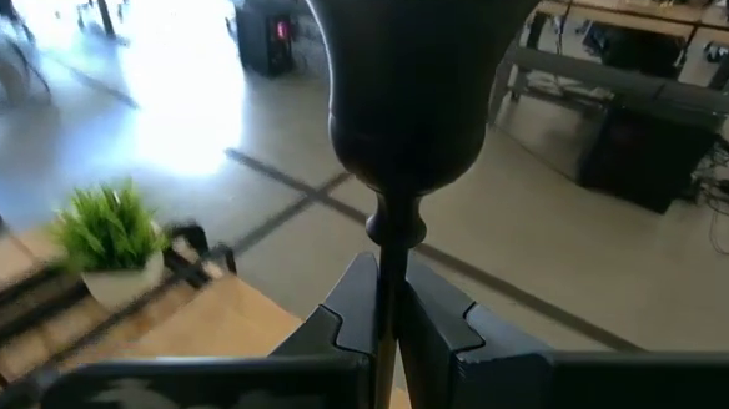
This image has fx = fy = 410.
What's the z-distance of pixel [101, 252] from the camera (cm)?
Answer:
approximately 40.4 centimetres
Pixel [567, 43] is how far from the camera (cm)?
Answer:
approximately 284.5 centimetres
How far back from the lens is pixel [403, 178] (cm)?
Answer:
approximately 8.0 centimetres
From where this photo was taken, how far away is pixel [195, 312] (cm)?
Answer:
approximately 31.0 centimetres
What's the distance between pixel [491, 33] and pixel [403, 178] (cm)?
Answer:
approximately 3.0 centimetres
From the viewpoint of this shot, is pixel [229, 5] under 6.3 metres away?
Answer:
yes
